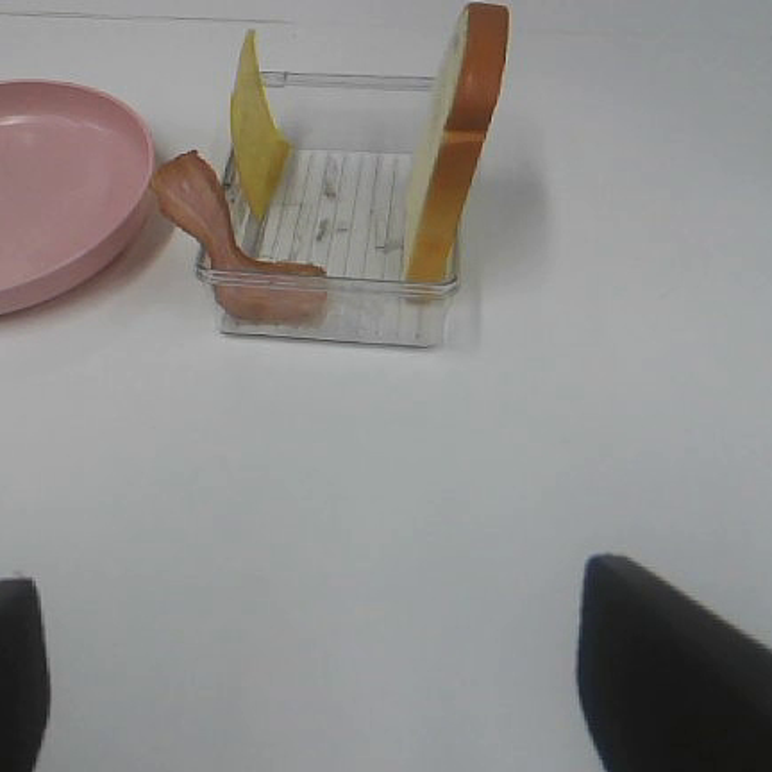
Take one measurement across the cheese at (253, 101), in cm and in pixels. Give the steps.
True size ~ 9.3 cm
Endpoints: (243, 41), (271, 201)
Apparent size = sqrt((271 - 243)**2 + (201 - 41)**2) = 162 px
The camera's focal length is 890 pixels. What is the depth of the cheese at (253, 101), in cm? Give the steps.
Distance = focal length * true size / apparent size = 890 * 9.3 / 162 = 51.1 cm
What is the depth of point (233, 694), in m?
0.355
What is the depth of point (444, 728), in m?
0.344
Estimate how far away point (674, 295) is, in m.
0.488
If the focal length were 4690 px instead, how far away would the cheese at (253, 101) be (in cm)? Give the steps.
Distance = focal length * true size / apparent size = 4690 * 9.3 / 162 = 269.2 cm
